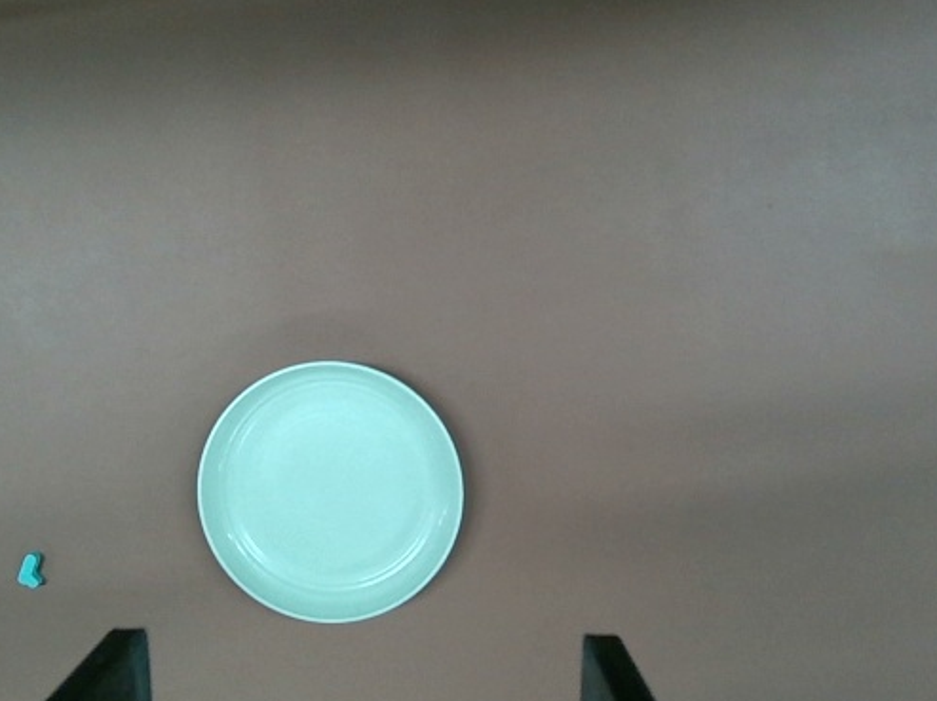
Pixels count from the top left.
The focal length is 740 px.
To grasp the plate at (329, 475), the jaws have to slide left.
Moving straight along its axis, the tool tip reaches the level of the plate at (329, 475) after 0.402 metres.
